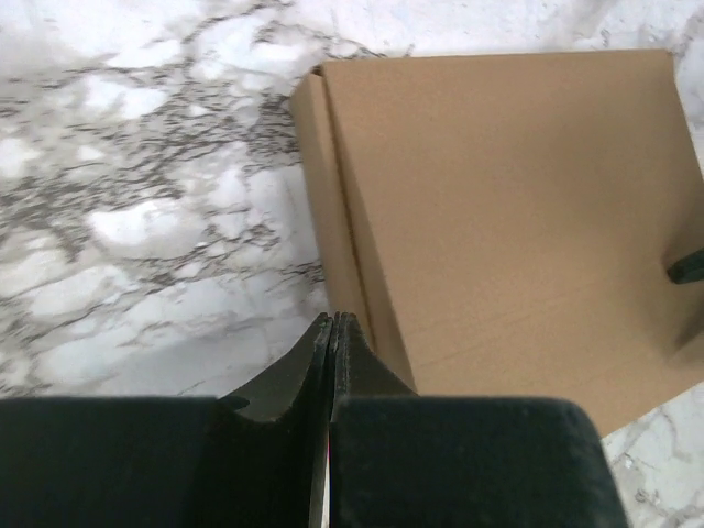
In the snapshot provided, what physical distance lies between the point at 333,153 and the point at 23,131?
10.6 cm

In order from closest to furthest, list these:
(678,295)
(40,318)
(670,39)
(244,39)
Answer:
(40,318), (244,39), (678,295), (670,39)

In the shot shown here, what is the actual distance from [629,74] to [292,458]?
23.9cm

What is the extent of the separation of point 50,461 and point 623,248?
0.685ft

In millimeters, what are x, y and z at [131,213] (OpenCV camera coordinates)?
(-84, -21, 160)

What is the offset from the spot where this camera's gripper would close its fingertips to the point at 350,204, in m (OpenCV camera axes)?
(0.005, -0.042, 0.003)

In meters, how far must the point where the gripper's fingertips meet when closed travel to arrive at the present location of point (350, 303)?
0.017

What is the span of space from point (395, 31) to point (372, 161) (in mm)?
86

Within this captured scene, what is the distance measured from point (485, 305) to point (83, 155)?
0.505 ft

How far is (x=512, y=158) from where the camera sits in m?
0.170

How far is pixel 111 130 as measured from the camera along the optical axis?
0.509ft

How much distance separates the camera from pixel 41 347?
15.1 centimetres

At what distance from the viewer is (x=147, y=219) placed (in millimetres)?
162

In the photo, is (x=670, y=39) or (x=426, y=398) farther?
(x=670, y=39)

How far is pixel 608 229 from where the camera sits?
0.184 meters

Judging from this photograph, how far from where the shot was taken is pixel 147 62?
15.8cm

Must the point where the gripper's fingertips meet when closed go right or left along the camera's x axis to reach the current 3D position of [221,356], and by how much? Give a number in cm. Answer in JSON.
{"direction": "left", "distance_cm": 4.8}

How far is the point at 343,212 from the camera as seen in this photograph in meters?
0.156

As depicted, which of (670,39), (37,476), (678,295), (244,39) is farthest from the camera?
(670,39)

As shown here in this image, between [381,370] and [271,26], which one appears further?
[271,26]

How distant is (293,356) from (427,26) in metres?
0.175

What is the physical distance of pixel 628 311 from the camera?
18.1 centimetres

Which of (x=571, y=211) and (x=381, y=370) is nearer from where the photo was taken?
(x=381, y=370)

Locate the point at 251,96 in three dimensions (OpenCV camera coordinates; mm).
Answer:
(-42, -70, 174)

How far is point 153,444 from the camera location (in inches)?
1.22

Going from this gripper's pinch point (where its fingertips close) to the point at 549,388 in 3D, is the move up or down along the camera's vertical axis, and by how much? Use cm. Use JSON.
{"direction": "down", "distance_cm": 2.6}

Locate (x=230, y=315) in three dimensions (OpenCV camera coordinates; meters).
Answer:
(-0.051, 0.018, 0.176)
